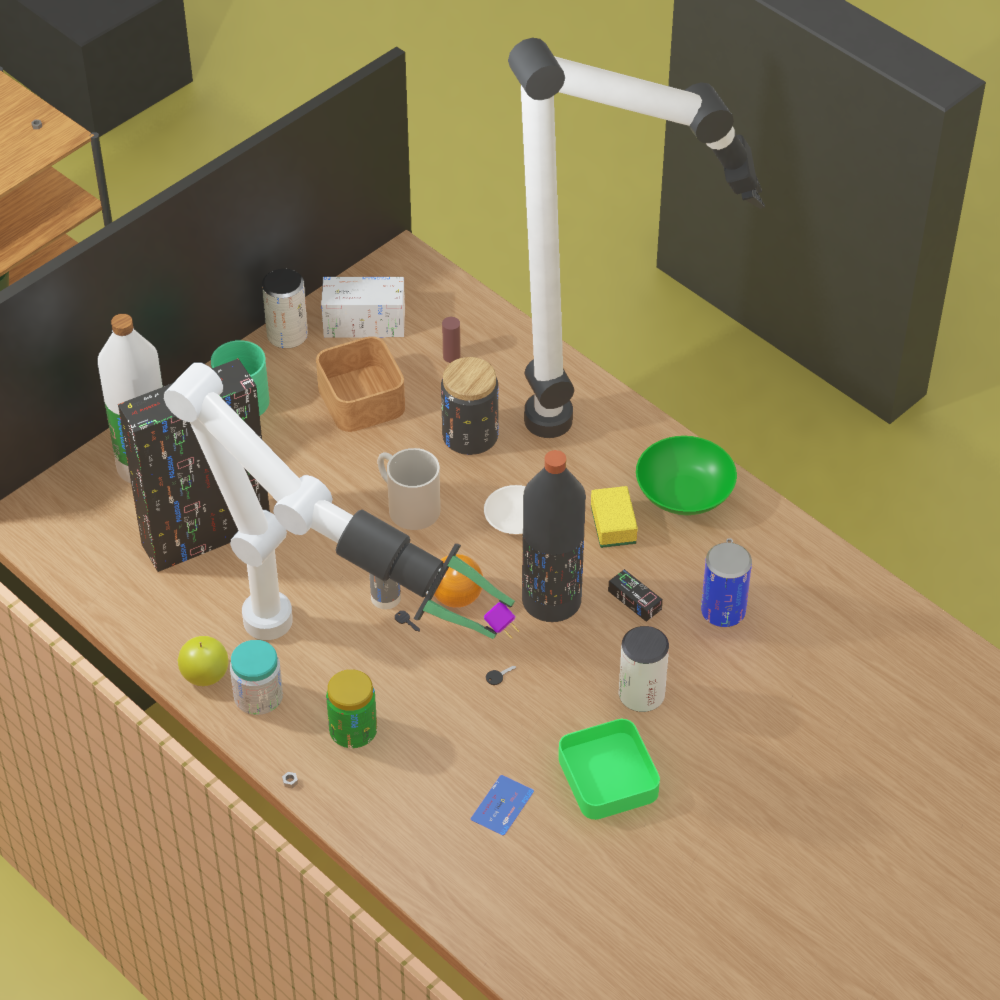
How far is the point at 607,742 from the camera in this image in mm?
3500

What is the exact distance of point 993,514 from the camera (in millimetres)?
4728

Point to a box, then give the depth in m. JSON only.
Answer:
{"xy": [182, 472], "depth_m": 3.576}

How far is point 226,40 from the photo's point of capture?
18.528ft

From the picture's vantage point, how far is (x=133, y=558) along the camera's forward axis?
3.721 m

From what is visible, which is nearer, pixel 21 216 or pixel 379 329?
pixel 379 329

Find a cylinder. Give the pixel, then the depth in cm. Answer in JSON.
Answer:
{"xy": [451, 339], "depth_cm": 394.5}

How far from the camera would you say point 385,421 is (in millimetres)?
3901

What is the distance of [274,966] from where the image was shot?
11.358 ft

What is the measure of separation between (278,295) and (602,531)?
0.654m

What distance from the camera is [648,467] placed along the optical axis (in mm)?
3809

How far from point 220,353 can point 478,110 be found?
5.801 feet

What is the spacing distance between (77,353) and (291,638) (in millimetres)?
546

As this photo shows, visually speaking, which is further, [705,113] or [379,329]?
[379,329]

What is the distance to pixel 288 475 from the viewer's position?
10.876ft

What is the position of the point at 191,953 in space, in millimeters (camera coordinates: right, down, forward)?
(-461, 677, 3723)

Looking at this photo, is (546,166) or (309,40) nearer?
(546,166)

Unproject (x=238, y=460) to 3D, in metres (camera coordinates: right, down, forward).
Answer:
(-0.349, -0.053, 3.327)

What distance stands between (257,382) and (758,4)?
1259 millimetres
